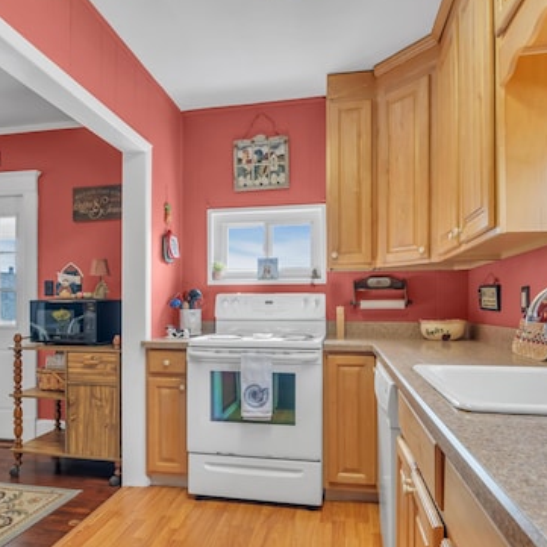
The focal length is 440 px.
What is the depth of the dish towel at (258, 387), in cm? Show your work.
Endpoints: (255, 355), (256, 421)
True span ≈ 36.7 cm
Span in pixels = √((256 − 255)² + (421 − 355)²) = 66 px
Depth = focal length × true span ÷ span in pixels = 440 × 36.7 ÷ 66 = 244.7 cm
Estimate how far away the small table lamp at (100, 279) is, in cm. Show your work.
Endpoints: (99, 258), (99, 298)
True span ≈ 29.2 cm
Span in pixels = 298 − 258 = 40 px
Depth = focal length × true span ÷ span in pixels = 440 × 29.2 ÷ 40 = 321.2 cm
